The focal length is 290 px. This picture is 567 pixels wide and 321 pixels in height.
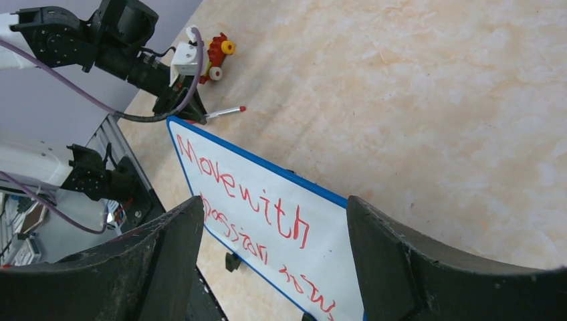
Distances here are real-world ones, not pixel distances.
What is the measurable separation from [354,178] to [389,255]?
1.043ft

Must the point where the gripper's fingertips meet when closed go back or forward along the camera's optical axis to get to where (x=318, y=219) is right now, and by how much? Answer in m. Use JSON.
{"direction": "forward", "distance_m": 0.087}

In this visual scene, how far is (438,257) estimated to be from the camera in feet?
0.240

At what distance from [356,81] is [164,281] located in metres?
0.416

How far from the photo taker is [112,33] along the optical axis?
1.358ft

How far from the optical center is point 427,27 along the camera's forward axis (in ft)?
1.356

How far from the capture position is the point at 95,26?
0.405 meters

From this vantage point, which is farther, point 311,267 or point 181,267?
point 311,267

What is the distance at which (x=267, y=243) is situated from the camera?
13.09 inches

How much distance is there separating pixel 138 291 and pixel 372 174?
0.351 m

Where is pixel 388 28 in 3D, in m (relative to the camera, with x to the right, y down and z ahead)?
(0.162, -0.209, 0.446)

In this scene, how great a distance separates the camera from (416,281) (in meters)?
0.072

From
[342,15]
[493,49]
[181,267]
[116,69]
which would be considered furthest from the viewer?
[342,15]

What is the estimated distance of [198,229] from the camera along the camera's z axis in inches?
5.21

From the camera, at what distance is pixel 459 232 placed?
0.320 metres

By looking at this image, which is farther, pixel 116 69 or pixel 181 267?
pixel 116 69

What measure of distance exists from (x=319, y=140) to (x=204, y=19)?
50.5cm

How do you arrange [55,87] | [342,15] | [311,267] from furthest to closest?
[55,87]
[342,15]
[311,267]

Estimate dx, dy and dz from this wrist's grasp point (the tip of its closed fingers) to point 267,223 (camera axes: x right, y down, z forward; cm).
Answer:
(-1.3, 4.4, 15.7)

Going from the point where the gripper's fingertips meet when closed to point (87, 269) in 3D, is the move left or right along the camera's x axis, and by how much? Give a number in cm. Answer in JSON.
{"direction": "left", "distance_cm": 3.6}

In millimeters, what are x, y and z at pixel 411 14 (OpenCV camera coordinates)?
(193, -224, 432)

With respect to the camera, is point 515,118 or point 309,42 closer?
point 515,118

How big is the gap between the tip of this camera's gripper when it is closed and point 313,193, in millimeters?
79

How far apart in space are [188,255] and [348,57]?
43.0cm

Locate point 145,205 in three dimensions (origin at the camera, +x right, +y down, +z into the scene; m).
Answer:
(-0.292, 0.091, 0.607)

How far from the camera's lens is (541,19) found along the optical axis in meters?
0.342

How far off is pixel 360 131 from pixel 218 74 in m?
0.348
